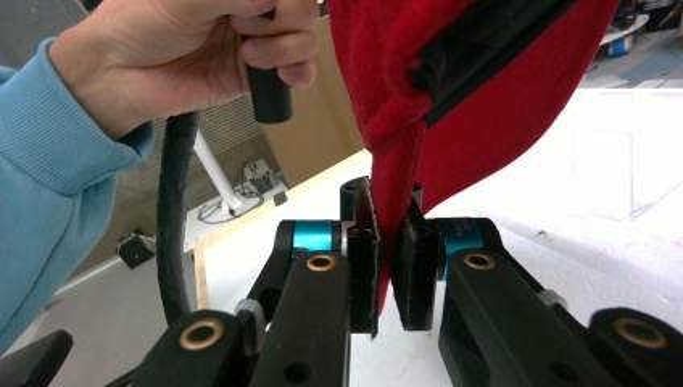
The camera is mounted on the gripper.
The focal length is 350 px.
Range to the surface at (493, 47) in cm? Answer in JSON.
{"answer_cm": 7.4}
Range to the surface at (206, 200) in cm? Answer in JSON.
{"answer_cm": 236.6}
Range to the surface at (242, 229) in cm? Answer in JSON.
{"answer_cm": 48.0}
